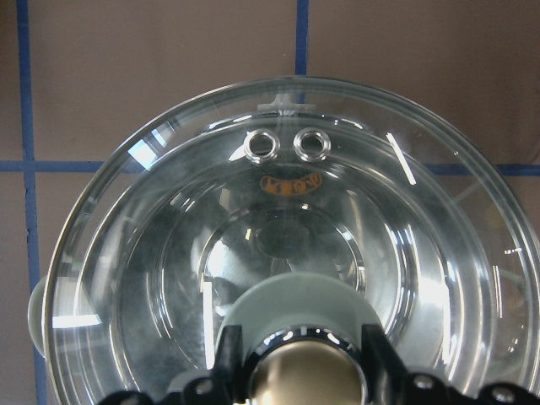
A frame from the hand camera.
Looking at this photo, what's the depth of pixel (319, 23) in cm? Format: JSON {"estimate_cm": 32.4}
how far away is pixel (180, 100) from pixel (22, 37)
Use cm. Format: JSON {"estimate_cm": 14.4}
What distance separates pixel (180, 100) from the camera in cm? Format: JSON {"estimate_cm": 33.3}
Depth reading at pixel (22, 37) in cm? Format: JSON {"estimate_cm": 32.8}
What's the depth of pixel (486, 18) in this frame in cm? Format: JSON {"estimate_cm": 32.1}
